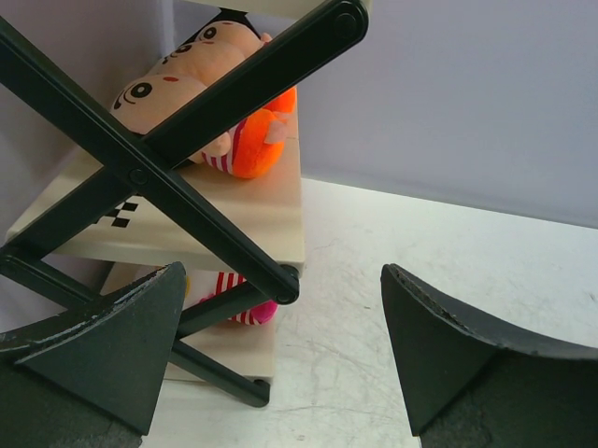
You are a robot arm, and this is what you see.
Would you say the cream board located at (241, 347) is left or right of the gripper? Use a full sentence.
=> The side of the gripper that the cream board located at (241, 347) is on is the left.
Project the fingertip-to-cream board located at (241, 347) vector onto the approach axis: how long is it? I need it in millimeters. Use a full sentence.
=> The forward offset of the cream board located at (241, 347) from the gripper's fingertips along the approach axis is 95 millimetres.
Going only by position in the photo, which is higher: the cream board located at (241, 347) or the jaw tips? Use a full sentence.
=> In the photo, the jaw tips appear higher than the cream board located at (241, 347).
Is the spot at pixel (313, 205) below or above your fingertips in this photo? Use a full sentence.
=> In the photo, the spot at pixel (313, 205) is above the fingertips.
